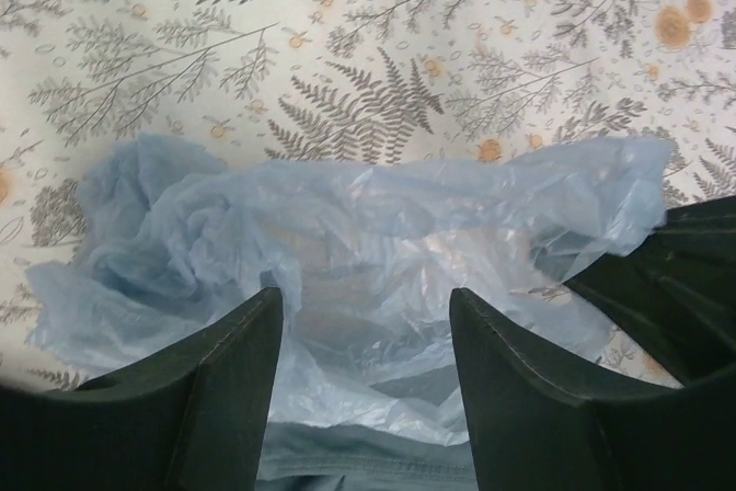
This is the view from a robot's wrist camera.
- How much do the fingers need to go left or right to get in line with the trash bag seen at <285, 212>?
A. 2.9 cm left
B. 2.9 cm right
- A.
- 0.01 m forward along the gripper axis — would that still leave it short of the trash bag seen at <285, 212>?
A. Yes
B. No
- A.
